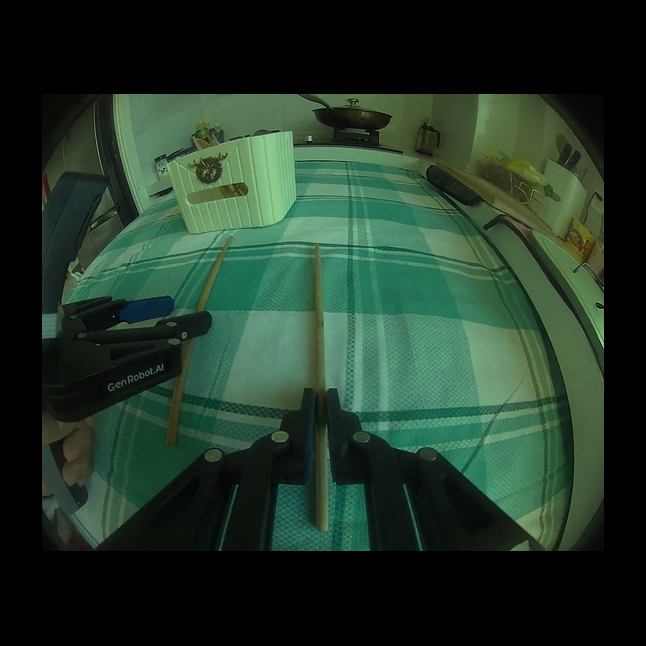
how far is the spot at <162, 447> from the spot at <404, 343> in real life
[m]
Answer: 0.182 m
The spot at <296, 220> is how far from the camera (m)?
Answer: 0.250 m
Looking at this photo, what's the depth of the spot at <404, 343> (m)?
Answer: 0.145 m
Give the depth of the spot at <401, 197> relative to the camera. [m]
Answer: 0.317 m
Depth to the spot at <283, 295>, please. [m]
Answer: 0.172 m
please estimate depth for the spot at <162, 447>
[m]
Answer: 0.100 m
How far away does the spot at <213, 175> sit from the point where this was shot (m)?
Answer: 0.176 m
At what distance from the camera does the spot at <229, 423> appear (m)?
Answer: 0.115 m
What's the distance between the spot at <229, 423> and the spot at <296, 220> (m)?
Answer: 0.245 m
